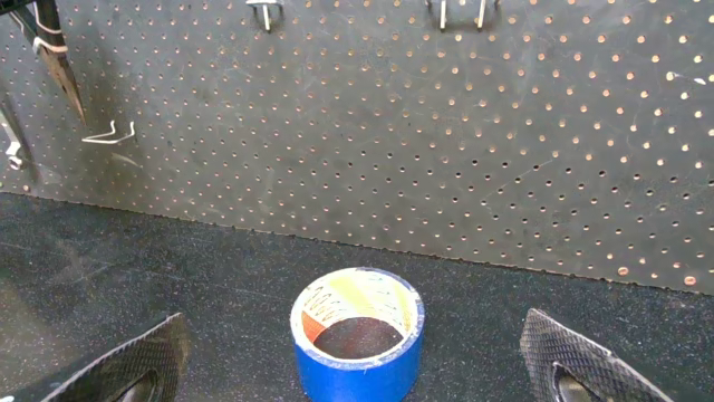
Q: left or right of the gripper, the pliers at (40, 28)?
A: left
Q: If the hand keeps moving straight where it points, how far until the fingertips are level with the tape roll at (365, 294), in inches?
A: about 5.8 inches
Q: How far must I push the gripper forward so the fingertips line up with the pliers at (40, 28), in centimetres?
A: about 26.7 centimetres
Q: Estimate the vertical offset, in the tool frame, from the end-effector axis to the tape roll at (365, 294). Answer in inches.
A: down 4.9 inches
